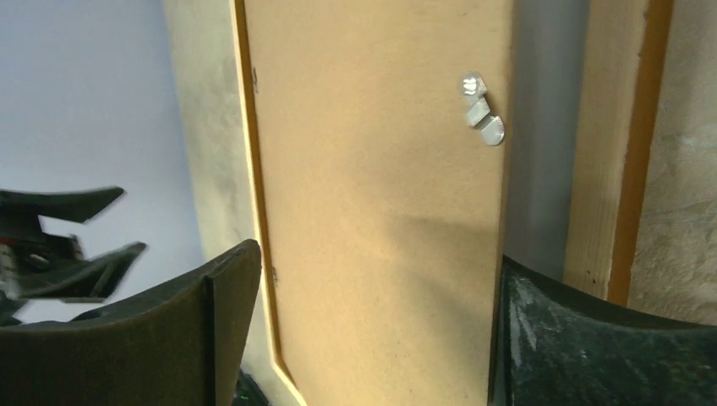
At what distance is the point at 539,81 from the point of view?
0.139 metres

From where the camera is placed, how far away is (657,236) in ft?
0.387

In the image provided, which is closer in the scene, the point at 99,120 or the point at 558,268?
the point at 558,268

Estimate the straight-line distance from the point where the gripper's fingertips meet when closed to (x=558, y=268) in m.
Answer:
0.079

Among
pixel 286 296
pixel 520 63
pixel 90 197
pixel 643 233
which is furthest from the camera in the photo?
pixel 90 197

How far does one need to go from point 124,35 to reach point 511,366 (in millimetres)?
838

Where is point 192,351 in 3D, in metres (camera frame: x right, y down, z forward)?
(-0.043, 0.035, 0.090)

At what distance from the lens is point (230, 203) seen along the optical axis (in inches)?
20.73

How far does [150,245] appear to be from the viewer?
0.742 metres

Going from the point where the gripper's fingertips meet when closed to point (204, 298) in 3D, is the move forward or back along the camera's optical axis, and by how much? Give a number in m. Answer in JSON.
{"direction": "back", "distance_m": 0.053}

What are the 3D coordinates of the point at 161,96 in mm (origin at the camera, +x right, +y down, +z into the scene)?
(-402, -221, 717)

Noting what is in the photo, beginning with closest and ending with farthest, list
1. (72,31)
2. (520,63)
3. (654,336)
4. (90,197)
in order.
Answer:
(654,336)
(520,63)
(90,197)
(72,31)

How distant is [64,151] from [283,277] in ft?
1.819

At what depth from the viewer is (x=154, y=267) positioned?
749mm

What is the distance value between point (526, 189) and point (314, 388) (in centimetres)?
28.9

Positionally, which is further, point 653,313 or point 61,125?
point 61,125

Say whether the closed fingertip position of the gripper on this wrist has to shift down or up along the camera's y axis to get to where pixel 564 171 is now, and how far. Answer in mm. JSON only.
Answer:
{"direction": "up", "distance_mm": 29}

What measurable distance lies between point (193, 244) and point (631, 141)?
2.687 ft

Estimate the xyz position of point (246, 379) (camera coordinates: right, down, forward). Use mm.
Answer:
(-207, 296, 636)

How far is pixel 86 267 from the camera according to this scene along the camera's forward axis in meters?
0.404

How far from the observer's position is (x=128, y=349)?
0.066 m

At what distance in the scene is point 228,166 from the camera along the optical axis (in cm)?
49.9

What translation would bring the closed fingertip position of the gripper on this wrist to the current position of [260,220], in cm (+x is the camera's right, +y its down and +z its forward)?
(-11.0, -0.3, 24.4)

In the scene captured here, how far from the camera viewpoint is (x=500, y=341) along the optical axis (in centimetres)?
10.9

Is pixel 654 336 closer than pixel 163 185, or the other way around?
pixel 654 336

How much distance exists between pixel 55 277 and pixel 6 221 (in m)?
0.100

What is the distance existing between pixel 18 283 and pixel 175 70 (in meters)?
0.449
